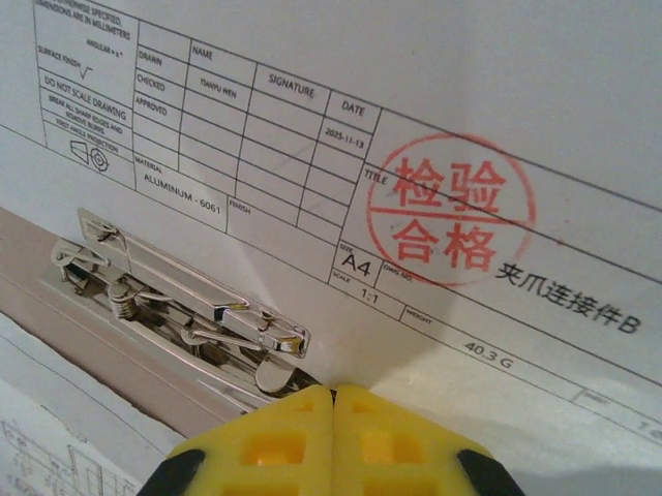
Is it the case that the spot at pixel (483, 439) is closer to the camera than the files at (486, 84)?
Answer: No
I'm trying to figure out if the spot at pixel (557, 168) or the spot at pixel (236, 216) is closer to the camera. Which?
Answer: The spot at pixel (557, 168)
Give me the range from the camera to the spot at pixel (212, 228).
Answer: 9 cm
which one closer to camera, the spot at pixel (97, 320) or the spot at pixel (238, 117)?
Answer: The spot at pixel (238, 117)
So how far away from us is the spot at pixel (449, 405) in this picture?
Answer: 8 cm
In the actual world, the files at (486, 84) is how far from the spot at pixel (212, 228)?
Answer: 6 cm
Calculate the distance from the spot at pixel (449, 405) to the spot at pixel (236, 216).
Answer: 6 cm
